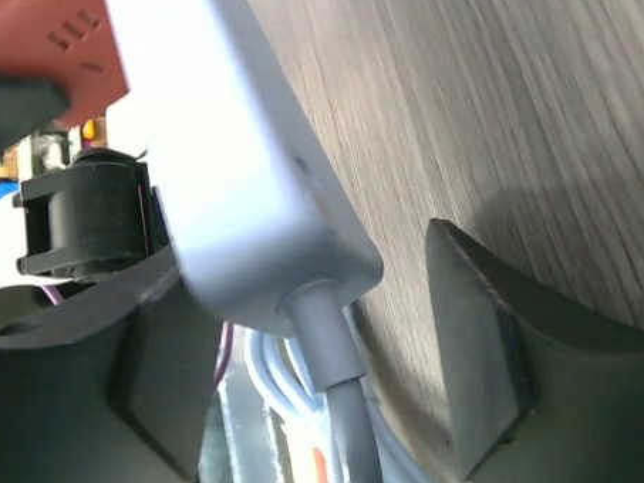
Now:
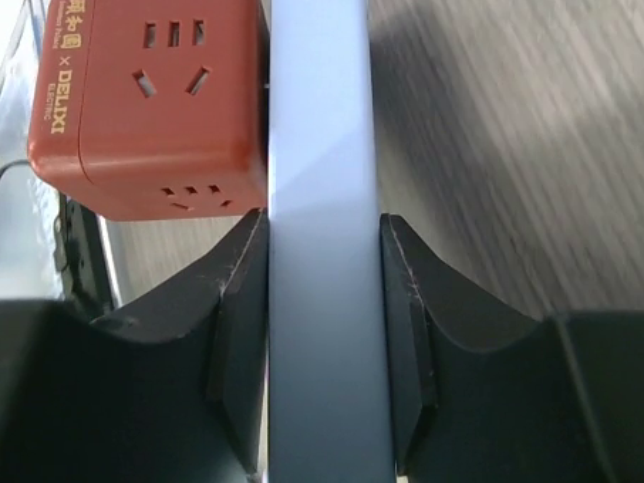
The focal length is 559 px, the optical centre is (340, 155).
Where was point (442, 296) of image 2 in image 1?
on the gripper
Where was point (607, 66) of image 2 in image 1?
out of view
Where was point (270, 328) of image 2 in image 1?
moved
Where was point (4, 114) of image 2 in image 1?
hidden
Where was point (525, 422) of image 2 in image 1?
on the gripper
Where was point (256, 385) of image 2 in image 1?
on the gripper
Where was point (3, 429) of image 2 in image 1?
on the gripper
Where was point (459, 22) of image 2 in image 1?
out of view
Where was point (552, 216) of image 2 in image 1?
out of view
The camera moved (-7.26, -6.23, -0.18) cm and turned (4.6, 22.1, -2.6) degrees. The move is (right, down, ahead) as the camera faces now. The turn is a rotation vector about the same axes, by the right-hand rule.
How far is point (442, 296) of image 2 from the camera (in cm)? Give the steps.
In image 1: it moves with the camera, so can't triangulate
Estimated depth: about 8.7 cm
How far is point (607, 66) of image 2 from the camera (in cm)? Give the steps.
In image 1: out of view, so can't triangulate
Estimated depth: about 12.8 cm
